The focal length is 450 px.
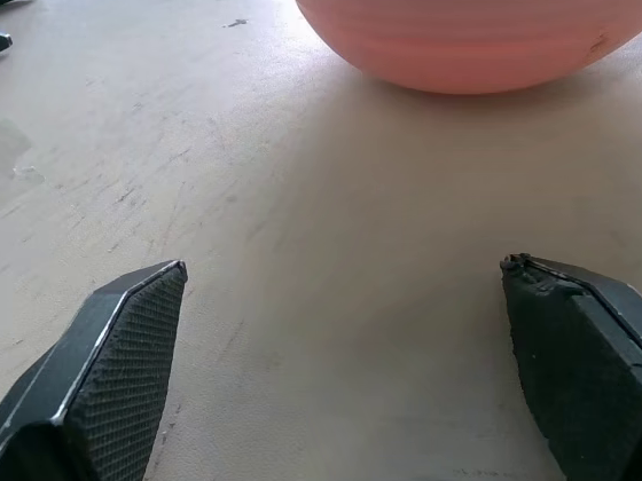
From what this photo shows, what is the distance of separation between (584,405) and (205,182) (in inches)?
4.52

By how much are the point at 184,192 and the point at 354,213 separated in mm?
57

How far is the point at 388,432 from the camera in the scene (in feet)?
0.28

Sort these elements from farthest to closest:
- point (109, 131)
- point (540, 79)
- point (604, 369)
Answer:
1. point (109, 131)
2. point (540, 79)
3. point (604, 369)

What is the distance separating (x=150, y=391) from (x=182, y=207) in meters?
0.07

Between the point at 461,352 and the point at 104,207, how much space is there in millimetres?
117

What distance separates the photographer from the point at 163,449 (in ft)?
0.30

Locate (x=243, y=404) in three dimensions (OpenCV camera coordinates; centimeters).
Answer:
(-1.6, 3.5, 9.4)

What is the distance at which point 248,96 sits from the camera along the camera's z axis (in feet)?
0.55

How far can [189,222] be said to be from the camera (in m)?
0.13

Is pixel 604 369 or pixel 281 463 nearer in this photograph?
pixel 604 369

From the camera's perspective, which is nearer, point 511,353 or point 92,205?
point 511,353

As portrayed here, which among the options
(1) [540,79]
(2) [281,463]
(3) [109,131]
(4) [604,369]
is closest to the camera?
(4) [604,369]

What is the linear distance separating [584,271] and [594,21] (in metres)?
0.06

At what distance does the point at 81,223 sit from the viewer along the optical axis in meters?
0.14

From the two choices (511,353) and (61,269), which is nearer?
(511,353)

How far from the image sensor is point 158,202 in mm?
142

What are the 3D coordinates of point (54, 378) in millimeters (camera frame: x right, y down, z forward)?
(-36, 18, 58)

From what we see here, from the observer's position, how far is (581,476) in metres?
0.07

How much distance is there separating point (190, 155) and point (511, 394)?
0.12 meters

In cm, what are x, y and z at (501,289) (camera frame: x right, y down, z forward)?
(3.9, 1.1, 10.0)

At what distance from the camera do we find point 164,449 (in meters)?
0.09

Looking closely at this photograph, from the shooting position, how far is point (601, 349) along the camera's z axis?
2.60 inches
